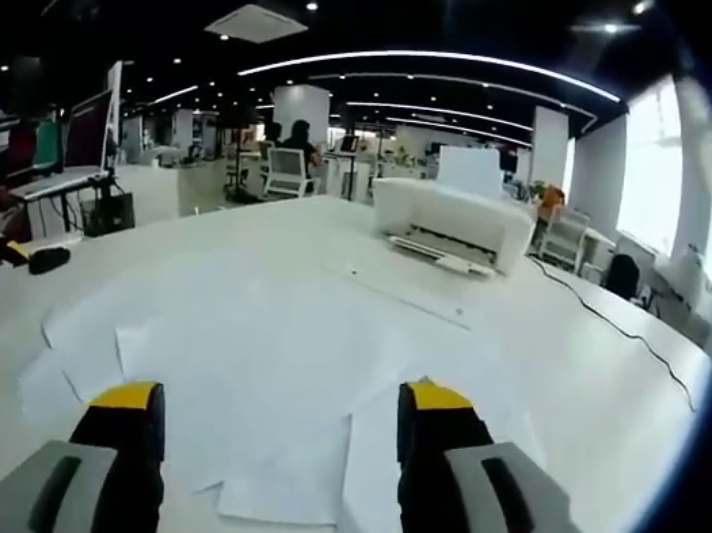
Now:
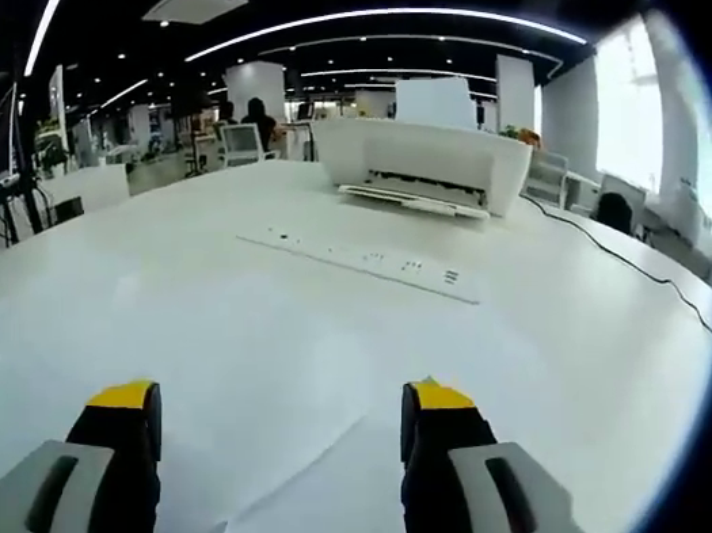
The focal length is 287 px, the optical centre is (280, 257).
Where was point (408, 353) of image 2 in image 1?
[429, 348]
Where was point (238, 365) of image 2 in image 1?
[343, 344]
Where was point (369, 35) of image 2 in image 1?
[416, 74]
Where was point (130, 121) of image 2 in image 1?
[174, 123]
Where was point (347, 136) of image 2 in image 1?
[398, 195]
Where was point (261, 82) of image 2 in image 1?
[307, 104]
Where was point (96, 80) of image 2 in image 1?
[149, 79]
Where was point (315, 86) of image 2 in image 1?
[358, 115]
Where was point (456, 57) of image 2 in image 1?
[497, 104]
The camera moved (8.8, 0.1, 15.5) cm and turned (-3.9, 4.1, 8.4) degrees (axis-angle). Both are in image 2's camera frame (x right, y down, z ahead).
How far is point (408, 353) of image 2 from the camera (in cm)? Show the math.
Same point in image 1: (429, 348)
Lens distortion: too large to triangulate
Estimated depth ≈ 16.7 cm
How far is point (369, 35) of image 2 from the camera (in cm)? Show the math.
Same point in image 1: (416, 74)
Lens distortion: too large to triangulate
Estimated depth ≈ 370.6 cm
